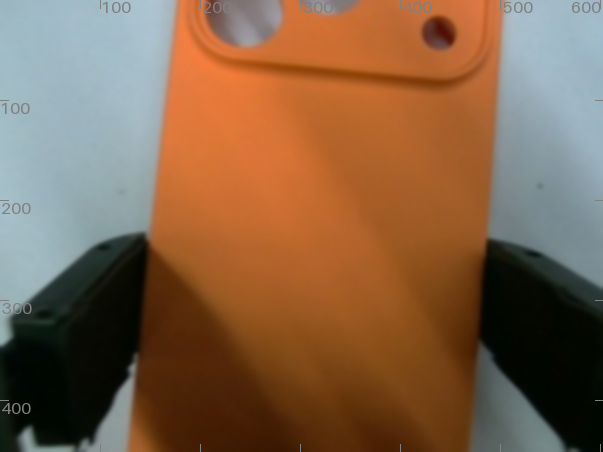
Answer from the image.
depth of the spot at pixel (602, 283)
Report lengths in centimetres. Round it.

11

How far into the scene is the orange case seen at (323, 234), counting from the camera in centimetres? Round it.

8

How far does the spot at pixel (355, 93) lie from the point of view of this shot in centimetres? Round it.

8

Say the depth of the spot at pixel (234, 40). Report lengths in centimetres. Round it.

9

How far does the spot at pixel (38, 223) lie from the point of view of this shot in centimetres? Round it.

10

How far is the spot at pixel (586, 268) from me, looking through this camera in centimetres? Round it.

11

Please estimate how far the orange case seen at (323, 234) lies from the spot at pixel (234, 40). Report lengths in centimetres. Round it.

5

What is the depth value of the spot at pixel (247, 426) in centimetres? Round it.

8

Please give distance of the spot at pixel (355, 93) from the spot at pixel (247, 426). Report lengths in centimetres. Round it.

7

